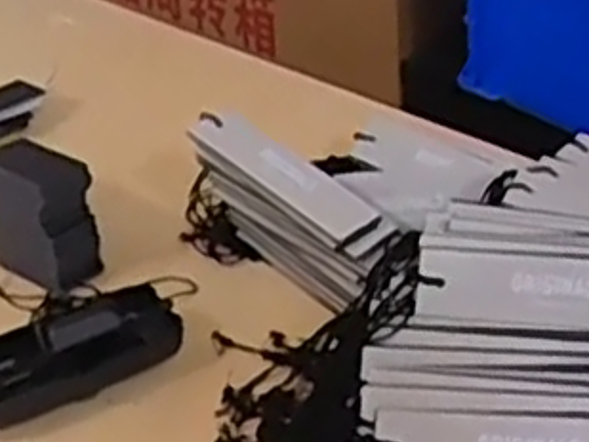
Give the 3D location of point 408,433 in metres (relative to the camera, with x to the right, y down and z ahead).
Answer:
(0.049, 0.091, 0.489)

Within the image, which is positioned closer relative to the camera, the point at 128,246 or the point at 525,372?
the point at 525,372

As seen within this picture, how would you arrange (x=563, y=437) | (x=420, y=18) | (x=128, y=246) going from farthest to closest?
(x=420, y=18) > (x=128, y=246) > (x=563, y=437)

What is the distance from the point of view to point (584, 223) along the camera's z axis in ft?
1.797

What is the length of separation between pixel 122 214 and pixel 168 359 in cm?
16.2

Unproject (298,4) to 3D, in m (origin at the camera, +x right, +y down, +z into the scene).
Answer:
(0.004, -0.251, 1.314)

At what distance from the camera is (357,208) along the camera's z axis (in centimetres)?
61.2

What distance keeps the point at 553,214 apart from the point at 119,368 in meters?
0.228

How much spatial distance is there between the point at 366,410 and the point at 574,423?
3.53 inches

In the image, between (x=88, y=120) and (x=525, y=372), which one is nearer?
(x=525, y=372)

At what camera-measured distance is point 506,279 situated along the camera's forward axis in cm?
52.5

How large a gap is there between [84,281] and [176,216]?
0.076 metres

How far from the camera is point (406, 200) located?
670 millimetres

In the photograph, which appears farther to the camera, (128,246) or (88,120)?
(88,120)

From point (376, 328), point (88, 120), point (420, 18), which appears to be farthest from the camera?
point (420, 18)

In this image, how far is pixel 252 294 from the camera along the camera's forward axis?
652 mm

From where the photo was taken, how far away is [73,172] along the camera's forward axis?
2.128 ft

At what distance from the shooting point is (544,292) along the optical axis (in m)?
0.518

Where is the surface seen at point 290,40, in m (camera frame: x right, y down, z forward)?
(-0.005, -0.215, 1.355)

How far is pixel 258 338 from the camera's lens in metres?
0.613

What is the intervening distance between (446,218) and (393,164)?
0.151m

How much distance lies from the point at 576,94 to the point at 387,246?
42.9cm

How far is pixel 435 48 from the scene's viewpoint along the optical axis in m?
1.086
